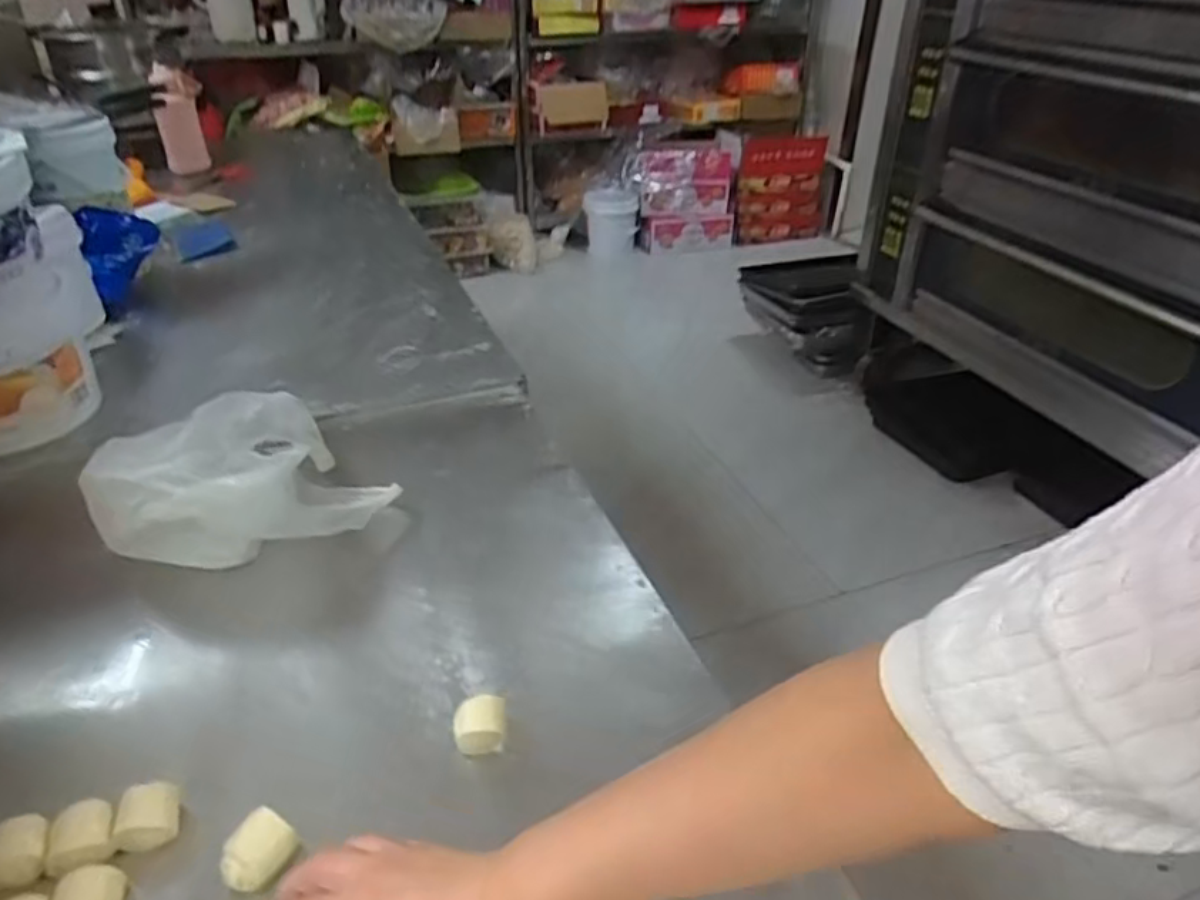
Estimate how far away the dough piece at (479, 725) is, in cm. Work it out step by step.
Edge pixels: (479, 693), (479, 756)
Actual size ≈ 4.8 cm
Apparent size = 756 - 693 = 63 px
Focal length ≈ 800 px
Depth = focal length · actual size / apparent size = 800 · 4.8 / 63 = 61.0 cm
